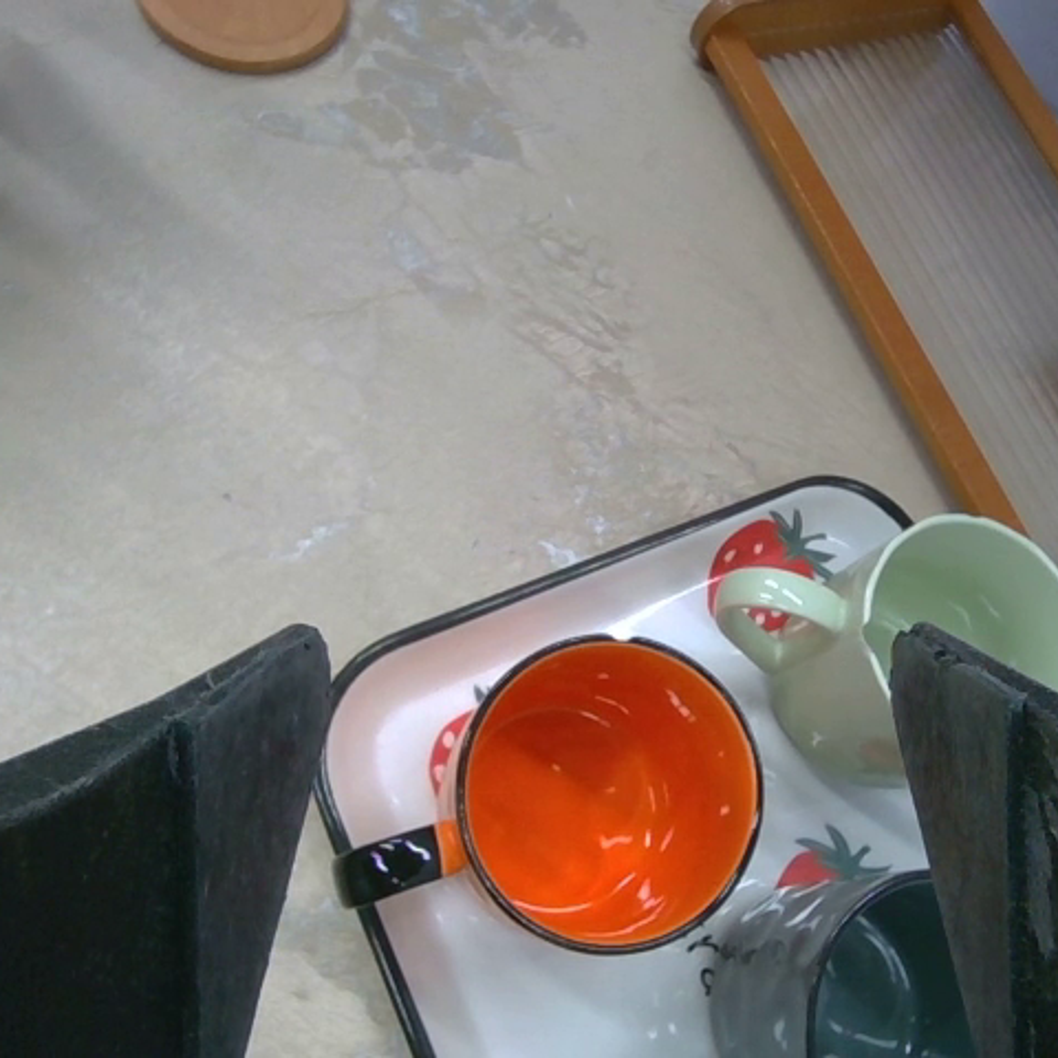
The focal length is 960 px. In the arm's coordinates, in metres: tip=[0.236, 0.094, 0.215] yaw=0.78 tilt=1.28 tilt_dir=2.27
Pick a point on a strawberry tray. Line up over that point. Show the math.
Strawberry tray: at (494, 992)
Going straight down, the gripper lands at: (467, 795)
Offset right in the picture ~ 0.014 m
Offset up in the picture ~ -0.063 m
Picture right, in the arm's axes = (cos(yaw), sin(yaw)) = (cos(0.78), sin(0.78)) = (0.711, 0.703)
Picture up, in the arm's axes = (-sin(yaw), cos(yaw)) = (-0.703, 0.711)
Move = offset right * picture right + offset up * picture up = 0.014 * (0.711, 0.703) + (-0.063) * (-0.703, 0.711) = (0.054, -0.035) m
Goal = tip + move = (0.236, 0.094) + (0.054, -0.035) = (0.290, 0.059) m
Distance to move = sqrt(0.054**2 + (-0.035)**2) = 0.064 m
Lined up to begin with (within 0.02 m)? 0.064 >= 0.02, so no
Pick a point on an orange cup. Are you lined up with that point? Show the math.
Orange cup: at (605, 787)
Going straight down, the gripper lands at: (467, 795)
Offset right in the picture ~ 0.049 m
Offset up in the picture ~ 0.004 m
Picture right, in the arm's axes = (cos(yaw), sin(yaw)) = (cos(0.78), sin(0.78)) = (0.711, 0.703)
Picture up, in the arm's axes = (-sin(yaw), cos(yaw)) = (-0.703, 0.711)
Move = offset right * picture right + offset up * picture up = 0.049 * (0.711, 0.703) + 0.004 * (-0.703, 0.711) = (0.032, 0.037) m
Goal = tip + move = (0.236, 0.094) + (0.032, 0.037) = (0.268, 0.131) m
Distance to move = sqrt(0.032**2 + 0.037**2) = 0.049 m
Lined up (within 0.02 m)? 0.049 >= 0.02, so no
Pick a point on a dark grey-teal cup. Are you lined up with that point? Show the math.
Dark grey-teal cup: at (865, 992)
Going straight down, the gripper lands at: (467, 795)
Offset right in the picture ~ 0.151 m
Offset up in the picture ~ -0.065 m
Picture right, in the arm's axes = (cos(yaw), sin(yaw)) = (cos(0.78), sin(0.78)) = (0.711, 0.703)
Picture up, in the arm's axes = (-sin(yaw), cos(yaw)) = (-0.703, 0.711)
Move = offset right * picture right + offset up * picture up = 0.151 * (0.711, 0.703) + (-0.065) * (-0.703, 0.711) = (0.153, 0.060) m
Goal = tip + move = (0.236, 0.094) + (0.153, 0.060) = (0.389, 0.154) m
Distance to move = sqrt(0.153**2 + 0.060**2) = 0.164 m
Lined up (within 0.02 m)? 0.164 >= 0.02, so no
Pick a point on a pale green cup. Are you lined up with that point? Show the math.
Pale green cup: at (962, 574)
Going straight down, the gripper lands at: (467, 795)
Offset right in the picture ~ 0.166 m
Offset up in the picture ~ 0.075 m
Picture right, in the arm's axes = (cos(yaw), sin(yaw)) = (cos(0.78), sin(0.78)) = (0.711, 0.703)
Picture up, in the arm's axes = (-sin(yaw), cos(yaw)) = (-0.703, 0.711)
Move = offset right * picture right + offset up * picture up = 0.166 * (0.711, 0.703) + 0.075 * (-0.703, 0.711) = (0.065, 0.170) m
Goal = tip + move = (0.236, 0.094) + (0.065, 0.170) = (0.301, 0.264) m
Distance to move = sqrt(0.065**2 + 0.170**2) = 0.182 m
Lined up (within 0.02 m)? 0.182 >= 0.02, so no
